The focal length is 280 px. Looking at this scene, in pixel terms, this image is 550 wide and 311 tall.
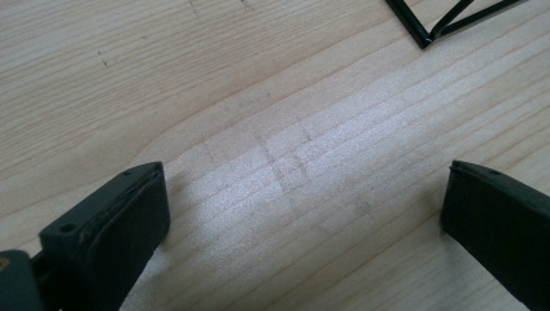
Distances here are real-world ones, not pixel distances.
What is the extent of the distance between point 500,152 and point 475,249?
0.04 m

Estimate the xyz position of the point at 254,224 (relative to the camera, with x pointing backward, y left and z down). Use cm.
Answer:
(-9.4, 0.6, 2.3)

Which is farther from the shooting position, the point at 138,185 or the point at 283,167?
the point at 283,167

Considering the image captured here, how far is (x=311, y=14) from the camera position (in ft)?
0.38

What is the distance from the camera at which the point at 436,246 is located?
0.296 ft

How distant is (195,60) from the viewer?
0.365 feet

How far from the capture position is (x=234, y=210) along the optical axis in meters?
0.10

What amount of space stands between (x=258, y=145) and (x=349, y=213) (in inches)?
1.54

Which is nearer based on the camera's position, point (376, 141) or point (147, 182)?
point (147, 182)

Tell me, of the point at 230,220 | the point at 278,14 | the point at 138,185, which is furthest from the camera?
the point at 278,14

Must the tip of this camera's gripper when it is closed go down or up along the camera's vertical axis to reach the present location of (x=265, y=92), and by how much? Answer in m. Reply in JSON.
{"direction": "up", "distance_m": 0.030}

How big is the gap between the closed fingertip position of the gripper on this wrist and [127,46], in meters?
0.09

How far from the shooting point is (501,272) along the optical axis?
66 millimetres

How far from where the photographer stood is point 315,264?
9.0 cm

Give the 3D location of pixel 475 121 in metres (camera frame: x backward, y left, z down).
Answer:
(-0.102, -0.074, -0.012)

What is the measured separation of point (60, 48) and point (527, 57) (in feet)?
0.61

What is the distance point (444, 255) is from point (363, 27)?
90mm

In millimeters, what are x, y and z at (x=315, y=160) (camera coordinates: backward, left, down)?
(-100, -15, 2)

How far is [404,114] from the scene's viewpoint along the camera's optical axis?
0.10 metres

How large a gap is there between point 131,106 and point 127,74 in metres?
0.01

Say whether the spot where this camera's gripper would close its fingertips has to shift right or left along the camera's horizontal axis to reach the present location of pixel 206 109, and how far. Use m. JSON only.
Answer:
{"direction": "left", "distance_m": 0.036}

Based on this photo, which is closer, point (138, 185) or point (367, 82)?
point (138, 185)

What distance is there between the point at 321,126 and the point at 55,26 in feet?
0.39

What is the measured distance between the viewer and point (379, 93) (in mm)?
106

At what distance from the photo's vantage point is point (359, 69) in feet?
0.36

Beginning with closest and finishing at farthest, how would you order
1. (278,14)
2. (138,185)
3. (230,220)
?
(138,185) → (230,220) → (278,14)

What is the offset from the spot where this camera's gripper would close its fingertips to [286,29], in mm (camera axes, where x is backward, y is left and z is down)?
(-2, 6, -58)
